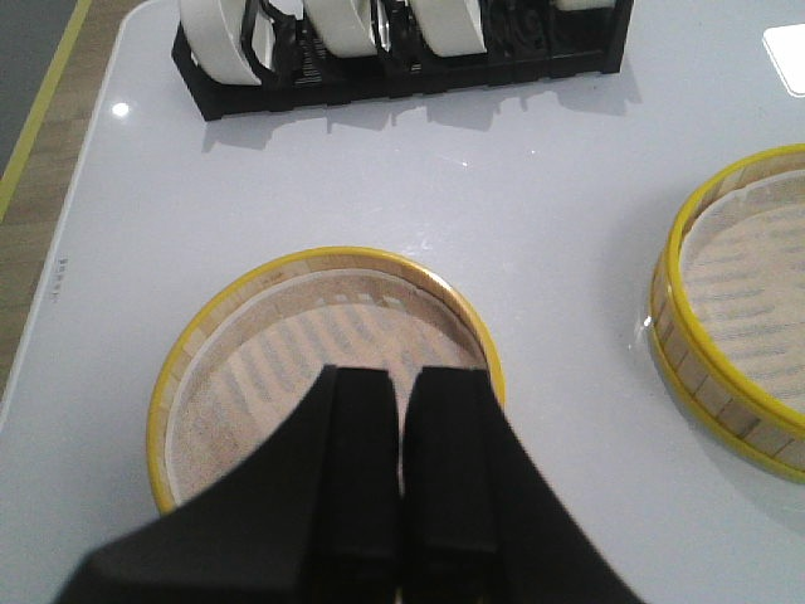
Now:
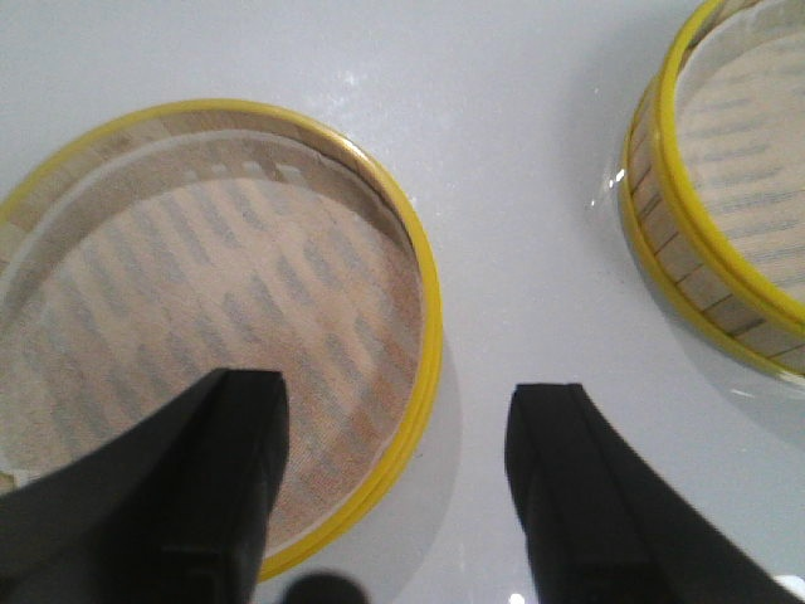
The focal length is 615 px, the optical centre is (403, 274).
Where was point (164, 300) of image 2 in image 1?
[295, 391]
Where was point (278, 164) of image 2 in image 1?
[384, 294]
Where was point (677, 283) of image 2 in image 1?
[694, 395]
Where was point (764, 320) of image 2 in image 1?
[759, 419]
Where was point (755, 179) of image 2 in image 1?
[752, 315]
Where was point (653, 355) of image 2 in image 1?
[678, 453]
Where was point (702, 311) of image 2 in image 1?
[715, 417]
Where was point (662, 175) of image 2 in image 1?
[673, 308]
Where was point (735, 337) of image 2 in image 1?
[743, 439]
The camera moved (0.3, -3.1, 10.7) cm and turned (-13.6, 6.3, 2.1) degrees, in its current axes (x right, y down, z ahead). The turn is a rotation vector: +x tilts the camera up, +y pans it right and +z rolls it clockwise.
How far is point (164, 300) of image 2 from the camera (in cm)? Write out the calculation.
In image 1: (295, 391)
Lens distortion: small
Without the rotation = (295, 391) rotated by (13.6, -6.3, -2.1) degrees = (228, 250)
Shift in x = 228 - 164 = 64 px
Pixels from centre = 228 - 403 = -175 px
Depth = (focal length × move right - pixels from centre × move ahead) / shift = (615 × 0.3 - (-175) × 10.7) / 64 = (184.5 - (-1872.5)) / 64 = 2057 / 64 = 32.1 cm
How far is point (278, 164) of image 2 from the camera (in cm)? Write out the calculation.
In image 1: (384, 294)
Lens distortion: small
Without the rotation = (384, 294) rotated by (13.6, -6.3, -2.1) degrees = (312, 148)
Shift in x = 312 - 278 = 34 px
Pixels from centre = 312 - 403 = -91 px
Depth = (focal length × move right - pixels from centre × move ahead) / shift = (615 × 0.3 - (-91) × 10.7) / 34 = (184.5 - (-973.7)) / 34 = 1158.2 / 34 = 34.1 cm
